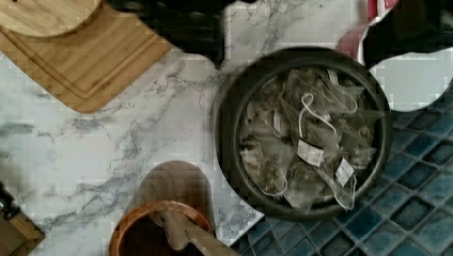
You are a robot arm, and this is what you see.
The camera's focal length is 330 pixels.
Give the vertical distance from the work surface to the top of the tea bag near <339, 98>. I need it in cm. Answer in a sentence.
Its top is 15.2 cm up.

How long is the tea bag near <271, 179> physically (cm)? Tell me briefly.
Maybe 5.1 cm.

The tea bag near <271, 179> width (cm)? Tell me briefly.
Maybe 2.3 cm.

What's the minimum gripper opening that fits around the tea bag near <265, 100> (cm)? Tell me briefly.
About 3.1 cm across.

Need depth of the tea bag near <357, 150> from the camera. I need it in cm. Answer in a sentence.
That's 29.0 cm.

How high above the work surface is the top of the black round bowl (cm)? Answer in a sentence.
Its top is 14.7 cm up.

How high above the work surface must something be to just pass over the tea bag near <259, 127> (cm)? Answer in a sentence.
Its top is 13.8 cm up.

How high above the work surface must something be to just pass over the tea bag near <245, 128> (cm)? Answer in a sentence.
Its top is 14.2 cm up.

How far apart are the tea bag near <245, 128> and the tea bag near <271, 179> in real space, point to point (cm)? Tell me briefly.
Best guess: 4.9 cm.

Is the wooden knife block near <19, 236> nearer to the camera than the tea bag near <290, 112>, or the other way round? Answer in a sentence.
The tea bag is in front.

